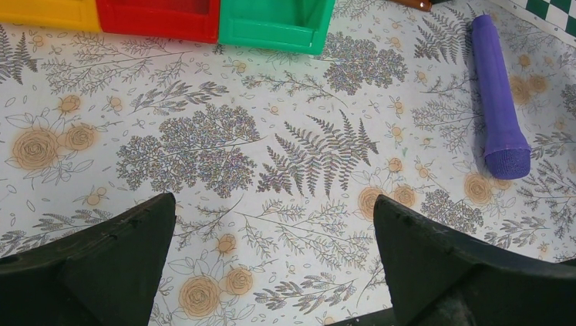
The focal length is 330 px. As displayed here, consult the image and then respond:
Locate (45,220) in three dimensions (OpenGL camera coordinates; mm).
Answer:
(-233, -55, -308)

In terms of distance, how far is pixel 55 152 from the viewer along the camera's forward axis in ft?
1.061

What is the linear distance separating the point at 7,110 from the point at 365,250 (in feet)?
1.321

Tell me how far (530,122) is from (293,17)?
14.26 inches

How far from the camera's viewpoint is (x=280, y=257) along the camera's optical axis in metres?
0.350

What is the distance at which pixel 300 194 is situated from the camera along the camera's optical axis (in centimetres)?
37.1

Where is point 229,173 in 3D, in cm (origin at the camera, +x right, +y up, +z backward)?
(-6.4, -1.2, -35.9)

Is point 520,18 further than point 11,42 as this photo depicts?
Yes

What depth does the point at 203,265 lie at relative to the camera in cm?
33.1

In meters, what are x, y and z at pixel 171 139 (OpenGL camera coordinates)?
(-0.126, 0.026, -0.353)

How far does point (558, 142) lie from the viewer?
475 millimetres

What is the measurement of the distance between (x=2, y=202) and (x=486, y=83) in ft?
1.864

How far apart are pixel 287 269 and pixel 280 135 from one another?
0.148 m

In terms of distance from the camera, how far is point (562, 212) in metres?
0.448

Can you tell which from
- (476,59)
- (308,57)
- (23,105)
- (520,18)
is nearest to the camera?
(23,105)

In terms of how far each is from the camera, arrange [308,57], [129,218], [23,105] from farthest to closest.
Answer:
[308,57] > [23,105] > [129,218]

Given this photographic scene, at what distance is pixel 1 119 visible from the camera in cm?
31.9

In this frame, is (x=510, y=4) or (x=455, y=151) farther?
(x=510, y=4)

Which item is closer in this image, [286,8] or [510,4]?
[286,8]

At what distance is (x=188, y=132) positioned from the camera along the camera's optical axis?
35.9 cm

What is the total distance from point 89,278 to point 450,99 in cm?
47.1

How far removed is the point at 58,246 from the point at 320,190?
309mm

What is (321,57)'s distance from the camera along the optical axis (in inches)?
16.55
